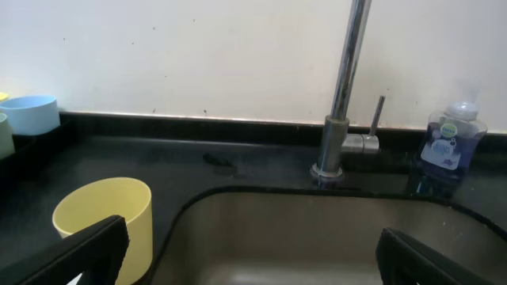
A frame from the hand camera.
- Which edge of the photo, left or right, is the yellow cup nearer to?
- Left.
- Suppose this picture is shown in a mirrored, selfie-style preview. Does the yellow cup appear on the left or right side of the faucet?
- Right.
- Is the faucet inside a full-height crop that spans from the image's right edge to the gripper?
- Yes.
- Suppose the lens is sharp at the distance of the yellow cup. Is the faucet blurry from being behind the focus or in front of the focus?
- Behind the focus.
